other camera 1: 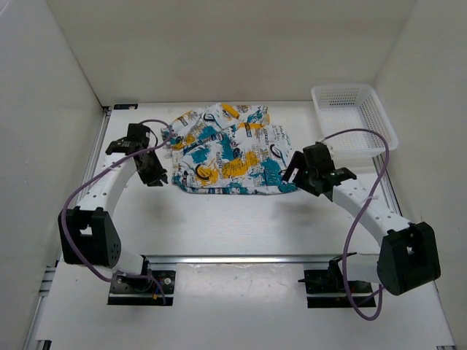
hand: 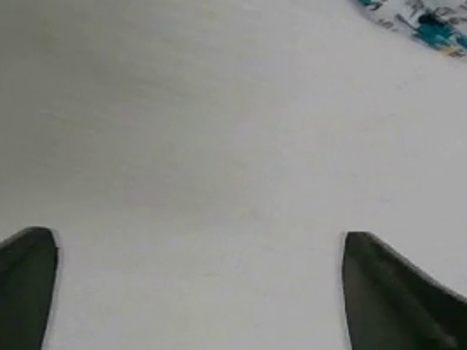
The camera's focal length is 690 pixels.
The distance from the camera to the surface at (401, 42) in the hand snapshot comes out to 0.251 meters.
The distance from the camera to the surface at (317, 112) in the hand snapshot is 0.263 meters.
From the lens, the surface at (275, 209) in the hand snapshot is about 0.291 meters away.
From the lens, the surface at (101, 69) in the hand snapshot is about 0.234 meters away.
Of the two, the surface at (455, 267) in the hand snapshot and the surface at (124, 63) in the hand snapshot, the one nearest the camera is the surface at (124, 63) in the hand snapshot.
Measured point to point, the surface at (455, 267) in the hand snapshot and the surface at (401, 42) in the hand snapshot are 0.137 meters apart.
